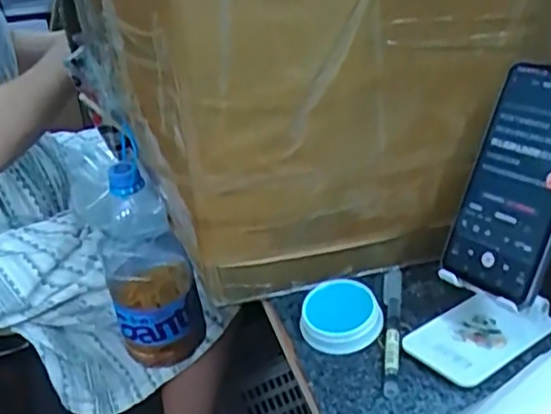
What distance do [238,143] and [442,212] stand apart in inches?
7.23

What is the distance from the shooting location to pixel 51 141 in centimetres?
121.6

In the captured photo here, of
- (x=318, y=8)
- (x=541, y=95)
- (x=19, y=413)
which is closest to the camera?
(x=541, y=95)

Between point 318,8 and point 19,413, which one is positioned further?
point 19,413

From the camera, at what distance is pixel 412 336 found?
48.5 centimetres

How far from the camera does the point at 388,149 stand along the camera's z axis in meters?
0.504

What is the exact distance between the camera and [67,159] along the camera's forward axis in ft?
4.100

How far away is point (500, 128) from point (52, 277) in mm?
695

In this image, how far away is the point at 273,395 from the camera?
118.2 centimetres

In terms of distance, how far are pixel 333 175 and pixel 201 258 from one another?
136mm

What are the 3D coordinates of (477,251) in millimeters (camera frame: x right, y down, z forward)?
(143, 32, 462)

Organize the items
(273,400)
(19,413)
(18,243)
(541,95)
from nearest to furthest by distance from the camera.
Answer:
(541,95) < (18,243) < (19,413) < (273,400)

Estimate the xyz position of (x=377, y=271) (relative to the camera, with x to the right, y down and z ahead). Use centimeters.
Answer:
(8.8, 5.6, 56.3)

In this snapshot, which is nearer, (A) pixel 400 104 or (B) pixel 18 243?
(A) pixel 400 104

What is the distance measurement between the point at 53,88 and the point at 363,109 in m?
0.517

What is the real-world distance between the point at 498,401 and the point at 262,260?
211 millimetres

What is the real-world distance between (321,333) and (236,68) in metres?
0.202

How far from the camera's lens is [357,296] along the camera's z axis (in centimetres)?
49.6

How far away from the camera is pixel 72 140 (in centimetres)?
125.0

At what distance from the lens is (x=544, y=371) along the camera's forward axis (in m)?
0.393

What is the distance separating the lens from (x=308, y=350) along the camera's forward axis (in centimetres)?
49.0

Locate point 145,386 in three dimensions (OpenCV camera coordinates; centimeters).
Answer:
(-19.7, 27.1, 99.2)

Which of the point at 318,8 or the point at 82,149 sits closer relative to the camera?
the point at 318,8
